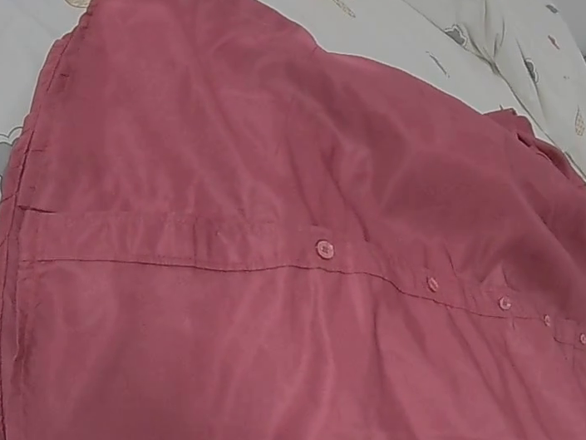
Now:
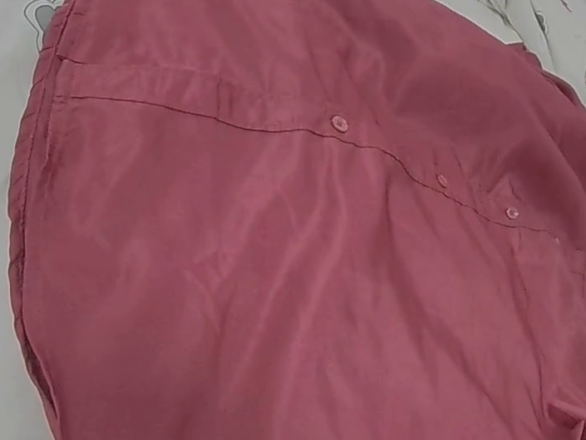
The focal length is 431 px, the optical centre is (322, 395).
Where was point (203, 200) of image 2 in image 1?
[185, 367]
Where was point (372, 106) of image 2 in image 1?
[359, 211]
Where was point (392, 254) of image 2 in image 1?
[382, 390]
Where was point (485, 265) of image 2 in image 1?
[477, 371]
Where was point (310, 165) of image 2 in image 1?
[295, 306]
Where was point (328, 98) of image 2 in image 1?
[313, 217]
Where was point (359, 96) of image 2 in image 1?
[345, 203]
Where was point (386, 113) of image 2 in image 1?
[373, 217]
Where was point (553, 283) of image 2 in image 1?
[547, 370]
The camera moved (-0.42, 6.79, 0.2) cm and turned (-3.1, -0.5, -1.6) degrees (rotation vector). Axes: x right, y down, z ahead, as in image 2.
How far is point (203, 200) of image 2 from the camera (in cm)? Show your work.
Same point in image 1: (185, 367)
Lens distortion: too large to triangulate
Depth ~ 19.2 cm
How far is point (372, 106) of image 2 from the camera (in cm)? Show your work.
Same point in image 1: (359, 211)
Lens distortion: too large to triangulate
Depth ~ 27.7 cm
